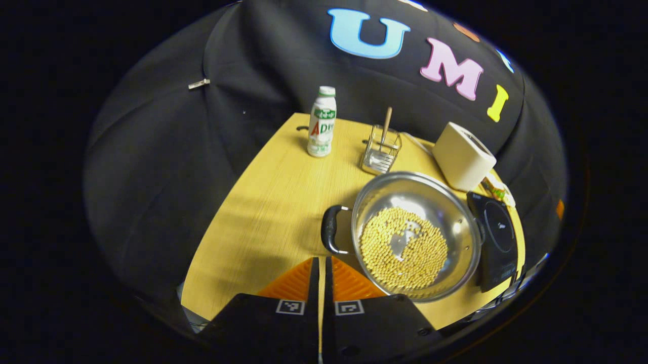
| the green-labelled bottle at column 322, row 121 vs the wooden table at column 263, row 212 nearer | wooden table |
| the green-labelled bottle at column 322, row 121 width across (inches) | 2.2 |
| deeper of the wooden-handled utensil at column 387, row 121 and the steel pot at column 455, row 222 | wooden-handled utensil |
